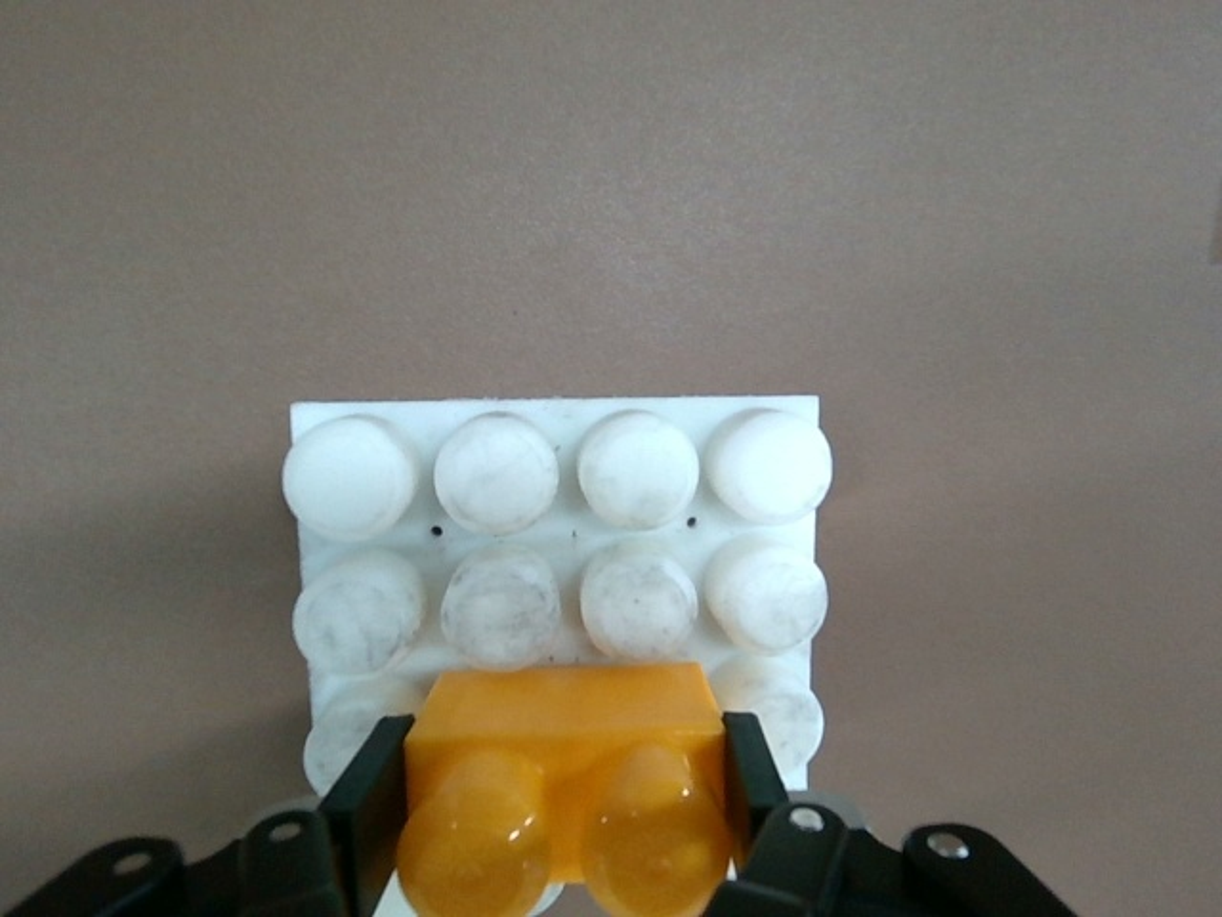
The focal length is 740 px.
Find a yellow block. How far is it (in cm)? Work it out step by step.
Location: (548, 774)
Edge pixels: (564, 669), (564, 881)
Size in pixels = 881 - 669 = 212 px
Actual size ≈ 4.3 cm
Distance from the camera = focal length · actual size / size in pixels = 740 · 4.3 / 212 = 15.0 cm
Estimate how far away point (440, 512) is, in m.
0.171
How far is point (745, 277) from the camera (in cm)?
18.2
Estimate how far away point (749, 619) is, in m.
0.170
